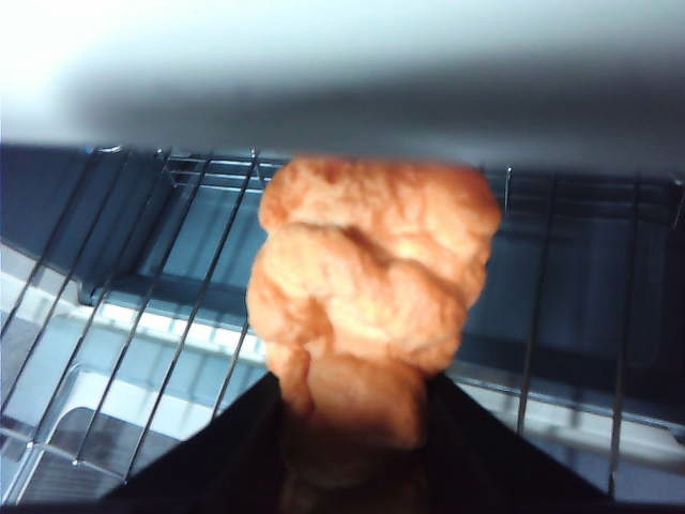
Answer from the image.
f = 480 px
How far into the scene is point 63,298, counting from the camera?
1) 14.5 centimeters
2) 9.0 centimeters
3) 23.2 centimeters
3

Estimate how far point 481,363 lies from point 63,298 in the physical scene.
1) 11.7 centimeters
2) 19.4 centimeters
2

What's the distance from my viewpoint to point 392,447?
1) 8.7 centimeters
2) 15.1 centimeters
1

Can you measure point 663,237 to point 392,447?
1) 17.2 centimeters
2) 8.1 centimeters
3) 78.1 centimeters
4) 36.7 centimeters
1

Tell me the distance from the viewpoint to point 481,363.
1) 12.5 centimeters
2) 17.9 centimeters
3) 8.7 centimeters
2

